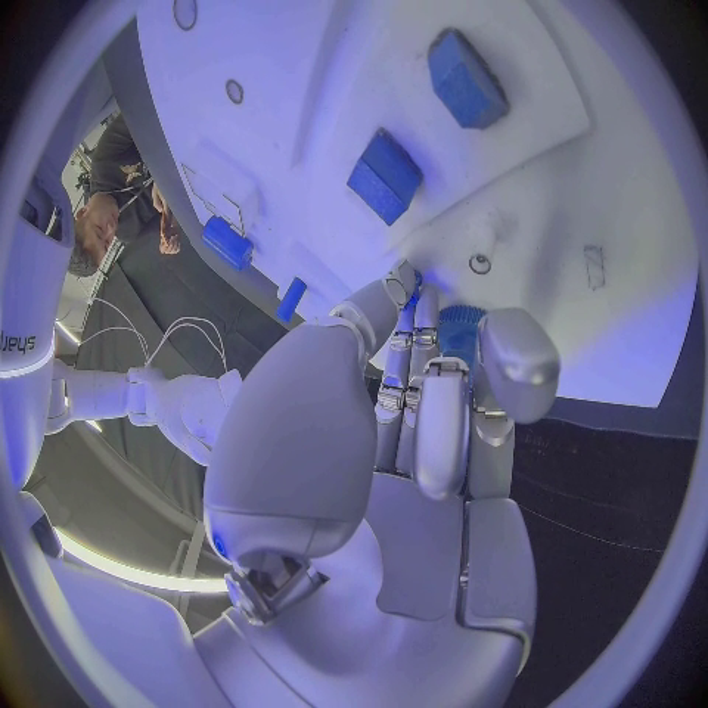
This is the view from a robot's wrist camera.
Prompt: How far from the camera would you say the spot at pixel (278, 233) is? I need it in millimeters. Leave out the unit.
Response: 167

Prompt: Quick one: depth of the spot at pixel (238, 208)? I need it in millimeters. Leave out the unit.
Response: 121

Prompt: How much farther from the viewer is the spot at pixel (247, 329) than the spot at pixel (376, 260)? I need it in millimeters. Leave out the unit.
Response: 996

